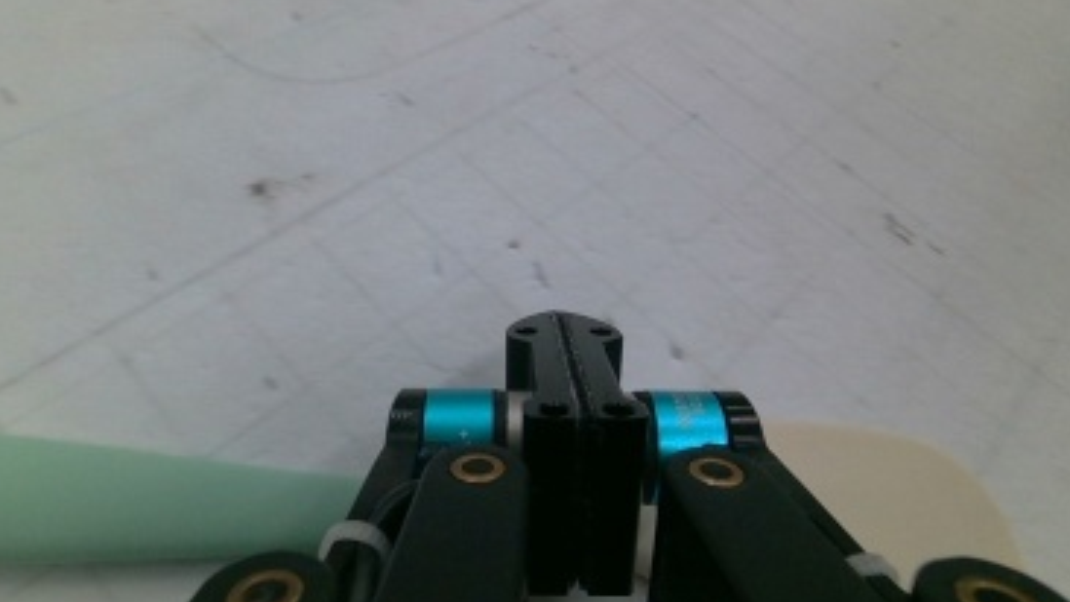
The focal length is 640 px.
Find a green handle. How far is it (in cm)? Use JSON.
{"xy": [97, 495], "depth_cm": 9.3}
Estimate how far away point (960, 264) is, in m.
0.15
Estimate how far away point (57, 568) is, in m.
0.09
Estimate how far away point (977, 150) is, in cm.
17.6
